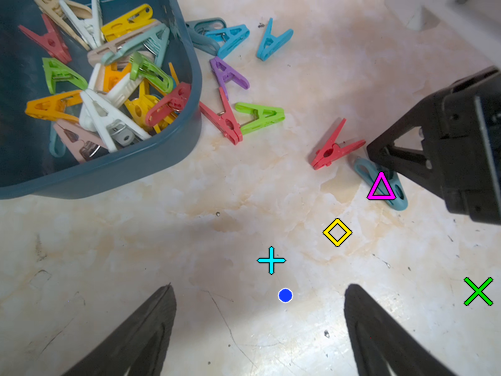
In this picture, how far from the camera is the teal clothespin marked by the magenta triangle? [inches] 7.4
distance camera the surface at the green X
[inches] 7.1
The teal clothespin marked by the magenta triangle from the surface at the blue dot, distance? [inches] 4.9
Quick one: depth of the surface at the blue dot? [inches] 6.8
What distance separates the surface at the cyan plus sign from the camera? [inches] 7.0
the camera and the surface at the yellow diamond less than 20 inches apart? Yes.
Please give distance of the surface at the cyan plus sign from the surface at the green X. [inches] 7.2
